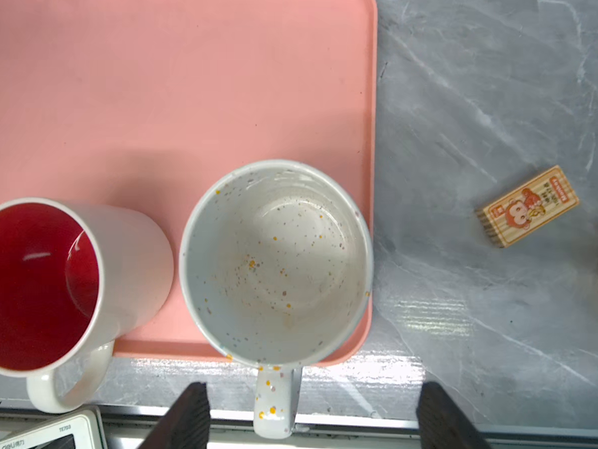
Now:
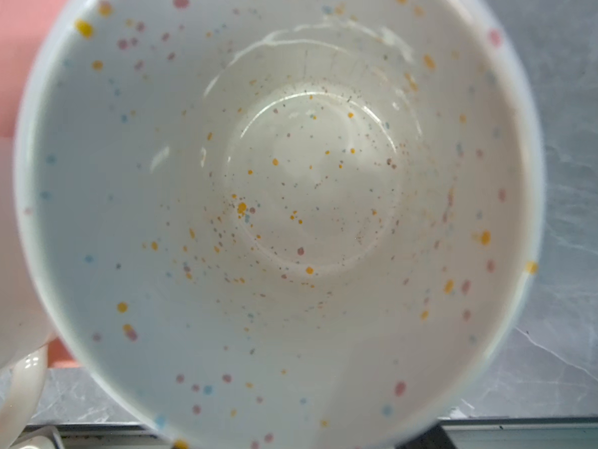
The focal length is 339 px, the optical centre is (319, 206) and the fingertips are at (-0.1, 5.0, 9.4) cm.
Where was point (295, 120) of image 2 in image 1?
[289, 215]
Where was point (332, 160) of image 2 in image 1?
[308, 240]
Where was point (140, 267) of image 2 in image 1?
[211, 286]
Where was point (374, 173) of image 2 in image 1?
[331, 250]
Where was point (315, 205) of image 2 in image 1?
[296, 266]
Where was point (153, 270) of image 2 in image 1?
[215, 289]
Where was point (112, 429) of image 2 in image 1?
[129, 418]
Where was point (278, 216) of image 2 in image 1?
[273, 270]
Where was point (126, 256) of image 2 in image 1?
[207, 279]
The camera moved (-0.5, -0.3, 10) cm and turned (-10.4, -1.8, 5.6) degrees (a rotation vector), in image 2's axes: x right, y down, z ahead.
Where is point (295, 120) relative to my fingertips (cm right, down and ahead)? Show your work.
In image 1: (289, 215)
Lens distortion: small, but non-square pixels can throw off triangulation
Estimated depth ≈ 13.7 cm
Right of the camera ≈ -1.0 cm
Down from the camera ≈ -3.3 cm
From the fingertips = (right, down, depth) - fingertips = (-1.0, -3.3, 13.7) - (-0.1, 5.0, 9.4) = (-0.9, -8.3, 4.3) cm
Between the fingers? no
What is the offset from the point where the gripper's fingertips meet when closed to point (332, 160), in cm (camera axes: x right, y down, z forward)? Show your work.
In image 1: (308, 240)
Lens distortion: small, but non-square pixels can throw off triangulation
Estimated depth ≈ 13.9 cm
Right of the camera = (x - centre x) × depth / focal length = (332 - 319) × 13.9 / 339 = 0.5 cm
Down from the camera = (y - centre y) × depth / focal length = (160 - 206) × 13.9 / 339 = -1.9 cm
From the fingertips = (right, down, depth) - fingertips = (0.5, -1.9, 13.9) - (-0.1, 5.0, 9.4) = (0.6, -6.9, 4.5) cm
Between the fingers? no
